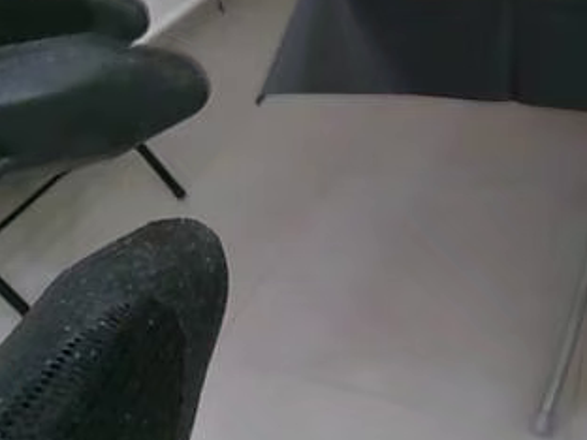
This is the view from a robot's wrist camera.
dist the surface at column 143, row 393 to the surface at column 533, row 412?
98.0 cm
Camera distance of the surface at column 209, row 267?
9.2 cm
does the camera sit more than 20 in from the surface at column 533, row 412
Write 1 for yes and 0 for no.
1
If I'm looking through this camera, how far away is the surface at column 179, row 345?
8.4 cm
